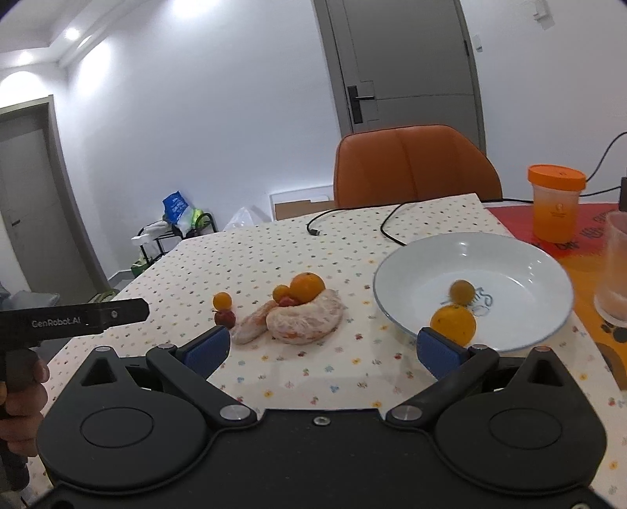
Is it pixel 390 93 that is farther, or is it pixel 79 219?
pixel 79 219

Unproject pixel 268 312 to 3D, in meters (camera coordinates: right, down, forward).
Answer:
(-0.057, 0.057, 0.308)

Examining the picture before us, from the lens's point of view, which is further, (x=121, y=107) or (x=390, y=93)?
(x=121, y=107)

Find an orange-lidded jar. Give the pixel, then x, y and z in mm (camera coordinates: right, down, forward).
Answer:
(555, 204), at (339, -80, 320)

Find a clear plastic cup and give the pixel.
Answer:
[615,270]

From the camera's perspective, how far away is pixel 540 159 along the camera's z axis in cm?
92.9

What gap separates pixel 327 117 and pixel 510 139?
1.047 m

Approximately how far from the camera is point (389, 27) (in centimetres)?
127.6

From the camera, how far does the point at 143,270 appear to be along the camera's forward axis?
6.571 feet

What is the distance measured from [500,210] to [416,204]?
0.576 ft

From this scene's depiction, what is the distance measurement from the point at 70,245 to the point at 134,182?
0.951 m

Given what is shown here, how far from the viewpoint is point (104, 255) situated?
2.311m

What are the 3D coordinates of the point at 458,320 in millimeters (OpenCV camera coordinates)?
(109, 48, 212)

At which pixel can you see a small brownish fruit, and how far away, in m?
(463,292), 0.263 m

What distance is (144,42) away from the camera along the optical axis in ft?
4.681

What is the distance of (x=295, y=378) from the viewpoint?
239 millimetres

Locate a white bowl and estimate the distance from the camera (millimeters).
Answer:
(510, 266), 288 millimeters

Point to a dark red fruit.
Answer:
(225, 318)

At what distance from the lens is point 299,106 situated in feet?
5.227

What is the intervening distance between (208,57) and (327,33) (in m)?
0.788

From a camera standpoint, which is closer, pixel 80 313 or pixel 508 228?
pixel 80 313

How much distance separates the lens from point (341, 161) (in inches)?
26.33
